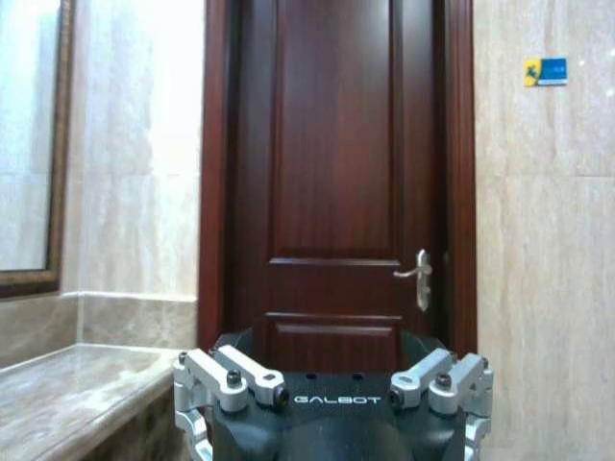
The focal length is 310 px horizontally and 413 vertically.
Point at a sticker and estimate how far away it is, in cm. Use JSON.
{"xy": [543, 72], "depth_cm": 93.0}
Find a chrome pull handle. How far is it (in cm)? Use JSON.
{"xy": [424, 269], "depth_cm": 97.5}
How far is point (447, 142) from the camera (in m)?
0.944
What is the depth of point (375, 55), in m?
1.052
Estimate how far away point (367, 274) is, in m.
1.009
